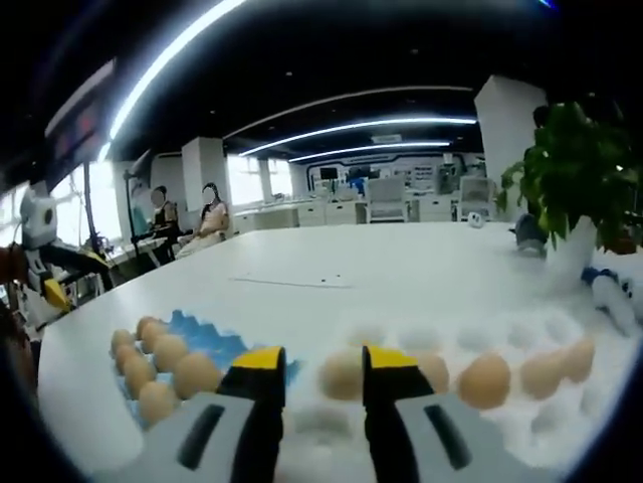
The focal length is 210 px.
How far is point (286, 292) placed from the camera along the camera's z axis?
353 millimetres

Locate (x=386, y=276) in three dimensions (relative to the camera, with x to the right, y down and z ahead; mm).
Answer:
(111, 49, 365)

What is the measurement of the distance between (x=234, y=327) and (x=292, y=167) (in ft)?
19.347

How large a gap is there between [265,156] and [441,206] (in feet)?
16.170

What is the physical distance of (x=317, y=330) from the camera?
241 millimetres

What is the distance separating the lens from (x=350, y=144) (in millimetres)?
5126

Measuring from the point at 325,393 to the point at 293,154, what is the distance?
6.057 metres

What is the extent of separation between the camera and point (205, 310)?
0.307m

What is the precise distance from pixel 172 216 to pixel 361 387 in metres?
2.761

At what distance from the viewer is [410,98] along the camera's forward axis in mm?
2904

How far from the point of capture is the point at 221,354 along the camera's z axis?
0.577 ft

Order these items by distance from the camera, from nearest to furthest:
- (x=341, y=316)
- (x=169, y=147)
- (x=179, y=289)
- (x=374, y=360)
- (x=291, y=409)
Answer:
(x=374, y=360), (x=291, y=409), (x=341, y=316), (x=179, y=289), (x=169, y=147)

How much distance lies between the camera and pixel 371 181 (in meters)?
2.227

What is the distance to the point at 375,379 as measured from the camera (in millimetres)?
73

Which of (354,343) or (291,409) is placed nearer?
(291,409)

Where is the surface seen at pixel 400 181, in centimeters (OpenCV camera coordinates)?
(84.1, -74.3, 214.1)

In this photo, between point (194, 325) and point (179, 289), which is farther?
point (179, 289)

